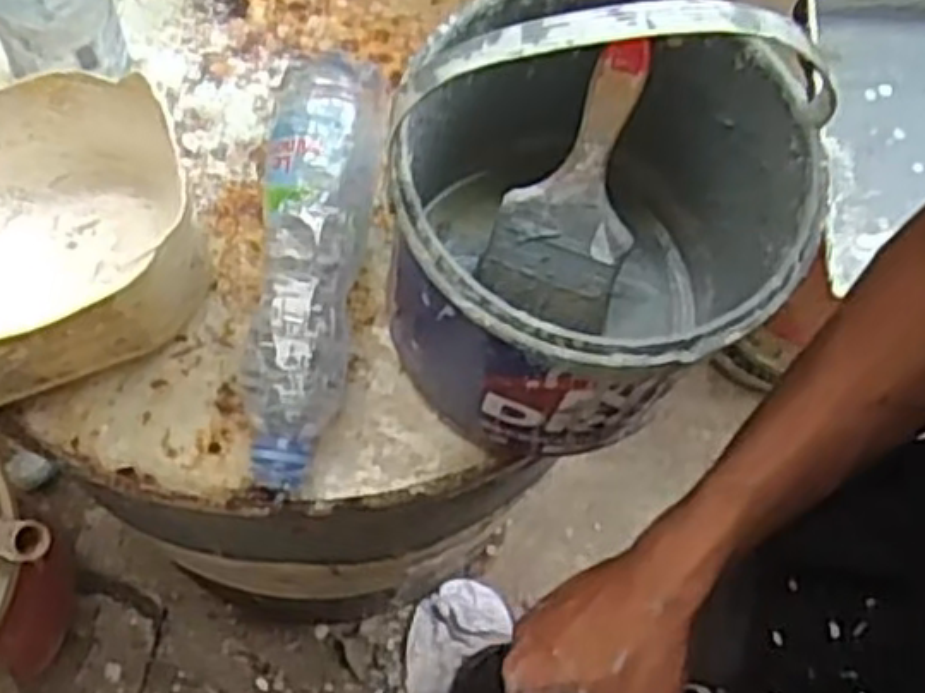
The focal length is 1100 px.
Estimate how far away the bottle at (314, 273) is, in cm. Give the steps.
Edges: (336, 54), (264, 489)
Physical size ≈ 24.1 cm
Apparent size = sqrt((336 - 264)^2 + (489 - 54)^2) = 441 px
Depth = focal length * physical size / apparent size = 1100 * 24.1 / 441 = 60.1 cm
